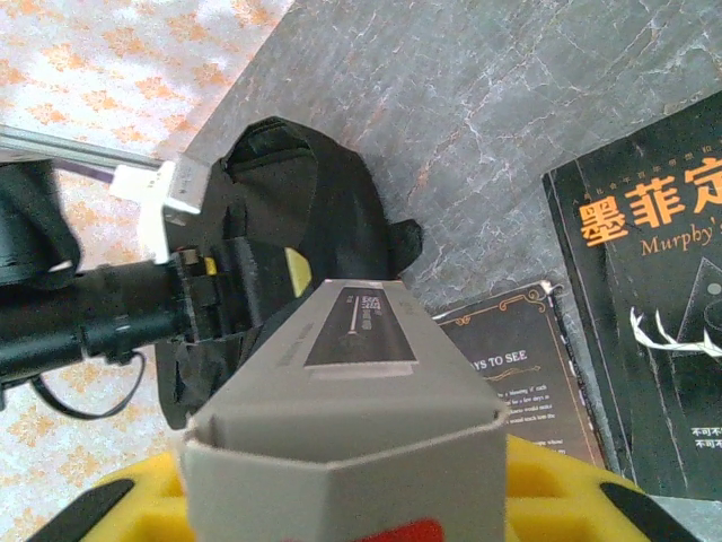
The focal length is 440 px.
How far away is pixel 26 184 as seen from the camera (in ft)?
0.72

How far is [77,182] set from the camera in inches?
31.86

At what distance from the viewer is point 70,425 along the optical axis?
0.70 meters

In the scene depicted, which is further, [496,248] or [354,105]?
[354,105]

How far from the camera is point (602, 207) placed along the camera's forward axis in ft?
0.91

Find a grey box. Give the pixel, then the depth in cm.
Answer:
[345, 385], 5.5 cm

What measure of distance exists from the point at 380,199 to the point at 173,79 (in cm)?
47.6

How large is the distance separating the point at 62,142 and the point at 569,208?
0.86 m

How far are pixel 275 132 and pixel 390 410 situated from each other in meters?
0.46

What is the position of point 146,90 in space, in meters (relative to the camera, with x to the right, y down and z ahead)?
(-0.360, -0.289, 0.716)

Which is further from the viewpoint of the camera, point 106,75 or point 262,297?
point 106,75

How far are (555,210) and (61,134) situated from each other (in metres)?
0.85

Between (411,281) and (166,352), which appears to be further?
(166,352)

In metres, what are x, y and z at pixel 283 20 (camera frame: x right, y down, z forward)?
(-0.115, -0.344, 0.612)

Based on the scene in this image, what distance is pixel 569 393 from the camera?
0.959ft

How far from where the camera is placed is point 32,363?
0.24 m

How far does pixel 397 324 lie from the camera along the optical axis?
0.09 m

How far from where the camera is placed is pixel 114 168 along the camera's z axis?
84.3 centimetres
